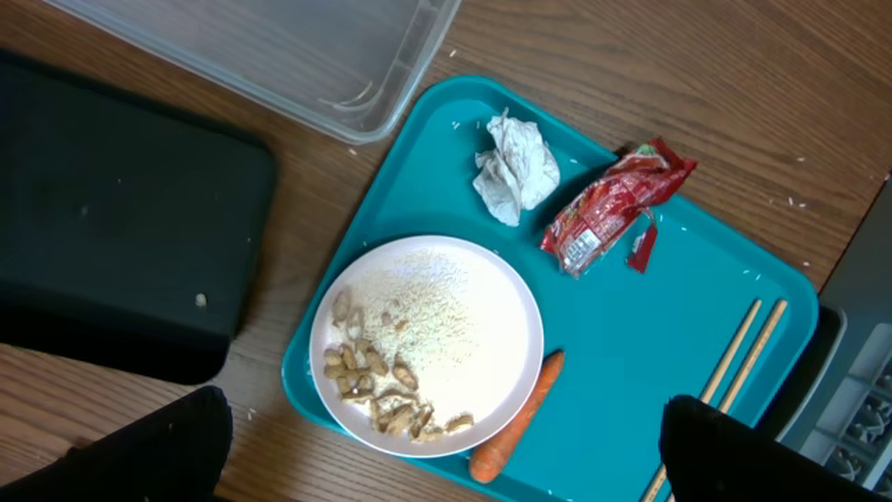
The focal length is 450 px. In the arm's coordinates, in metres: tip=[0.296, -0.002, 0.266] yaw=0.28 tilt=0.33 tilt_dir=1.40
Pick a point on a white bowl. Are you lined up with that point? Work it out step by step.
White bowl: at (506, 300)
Spot straight below the gripper: (395, 244)
Error right in the image ≈ 0.089 m
Error up in the image ≈ -0.048 m
Image right, in the arm's axes = (cos(yaw), sin(yaw)) = (cos(0.28), sin(0.28)) = (0.961, 0.276)
Image up, in the arm's axes = (-sin(yaw), cos(yaw)) = (-0.276, 0.961)
Move = error right × image right + error up × image up = 0.089 × (0.961, 0.276) + (-0.048) × (-0.276, 0.961) = (0.099, -0.022) m
New position = tip + move = (0.296, -0.002) + (0.099, -0.022) = (0.395, -0.024) m
Distance to move = √(0.099² + (-0.022)²) = 0.101 m
Lined up (within 0.02 m)? 0.101 ≥ 0.02, so no
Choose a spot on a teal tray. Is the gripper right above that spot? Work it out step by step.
Teal tray: at (643, 328)
Spot straight below the gripper: (395, 244)
Error right in the image ≈ 0.219 m
Error up in the image ≈ -0.079 m
Image right, in the arm's axes = (cos(yaw), sin(yaw)) = (cos(0.28), sin(0.28)) = (0.961, 0.276)
Image up, in the arm's axes = (-sin(yaw), cos(yaw)) = (-0.276, 0.961)
Move = error right × image right + error up × image up = 0.219 × (0.961, 0.276) + (-0.079) × (-0.276, 0.961) = (0.232, -0.015) m
New position = tip + move = (0.296, -0.002) + (0.232, -0.015) = (0.528, -0.017) m
Distance to move = √(0.232² + (-0.015)²) = 0.232 m
Lined up (within 0.02 m)? 0.232 ≥ 0.02, so no
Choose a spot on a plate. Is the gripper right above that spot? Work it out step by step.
Plate: at (428, 258)
Spot straight below the gripper: (395, 244)
Error right in the image ≈ 0.026 m
Error up in the image ≈ -0.013 m
Image right, in the arm's axes = (cos(yaw), sin(yaw)) = (cos(0.28), sin(0.28)) = (0.961, 0.276)
Image up, in the arm's axes = (-sin(yaw), cos(yaw)) = (-0.276, 0.961)
Move = error right × image right + error up × image up = 0.026 × (0.961, 0.276) + (-0.013) × (-0.276, 0.961) = (0.029, -0.005) m
New position = tip + move = (0.296, -0.002) + (0.029, -0.005) = (0.325, -0.007) m
Distance to move = √(0.029² + (-0.005)²) = 0.029 m
Lined up (within 0.02 m)? 0.029 ≥ 0.02, so no
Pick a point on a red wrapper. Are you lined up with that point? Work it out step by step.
Red wrapper: at (643, 180)
Spot straight below the gripper: (395, 244)
Error right in the image ≈ 0.190 m
Error up in the image ≈ 0.050 m
Image right, in the arm's axes = (cos(yaw), sin(yaw)) = (cos(0.28), sin(0.28)) = (0.961, 0.276)
Image up, in the arm's axes = (-sin(yaw), cos(yaw)) = (-0.276, 0.961)
Move = error right × image right + error up × image up = 0.190 × (0.961, 0.276) + 0.050 × (-0.276, 0.961) = (0.169, 0.100) m
New position = tip + move = (0.296, -0.002) + (0.169, 0.100) = (0.465, 0.098) m
Distance to move = √(0.169² + 0.100²) = 0.196 m
Lined up (within 0.02 m)? 0.196 ≥ 0.02, so no
